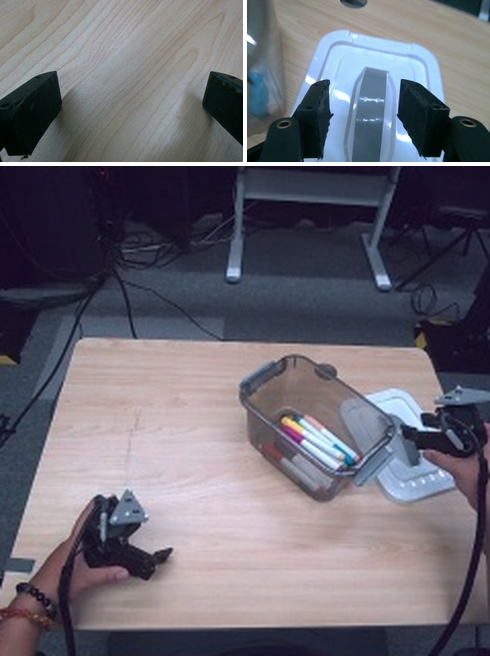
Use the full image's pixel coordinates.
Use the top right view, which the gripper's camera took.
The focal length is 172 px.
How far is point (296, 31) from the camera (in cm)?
25.5
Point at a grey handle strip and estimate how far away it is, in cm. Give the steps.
Location: (371, 119)
Endpoints: (355, 120), (382, 123)
Size in the image = √((382 - 355)² + (123 - 120)²) = 27 px
Real size ≈ 2.4 cm
Depth = focal length × real size / size in the image = 172 × 2.4 / 27 = 15.3 cm
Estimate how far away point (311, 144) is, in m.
0.073
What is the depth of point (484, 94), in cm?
23.0
